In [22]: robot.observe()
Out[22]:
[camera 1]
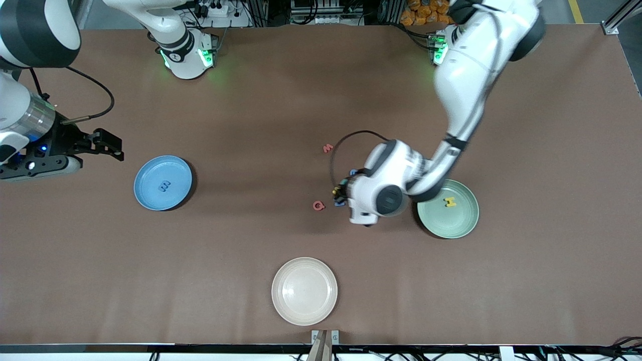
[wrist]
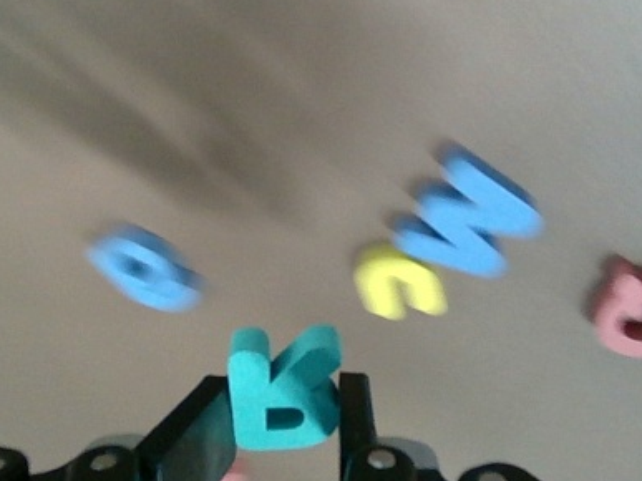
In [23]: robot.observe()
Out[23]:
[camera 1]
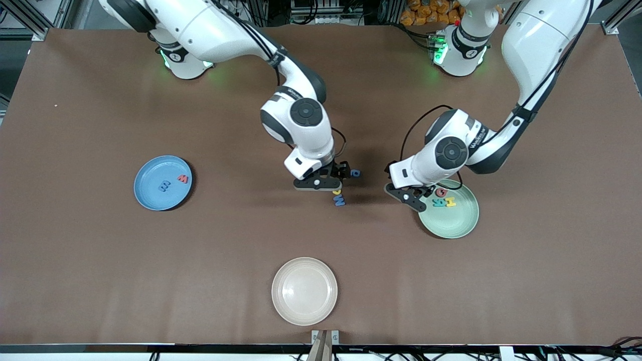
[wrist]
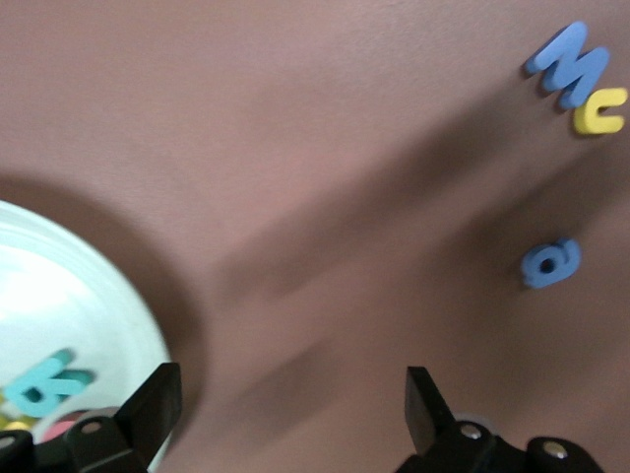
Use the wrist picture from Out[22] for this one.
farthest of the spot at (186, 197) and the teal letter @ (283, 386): The spot at (186, 197)
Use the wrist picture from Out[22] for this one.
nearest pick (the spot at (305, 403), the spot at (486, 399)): The spot at (305, 403)
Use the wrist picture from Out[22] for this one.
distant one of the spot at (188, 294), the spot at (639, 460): The spot at (639, 460)
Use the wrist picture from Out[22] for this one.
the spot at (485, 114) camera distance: 18cm
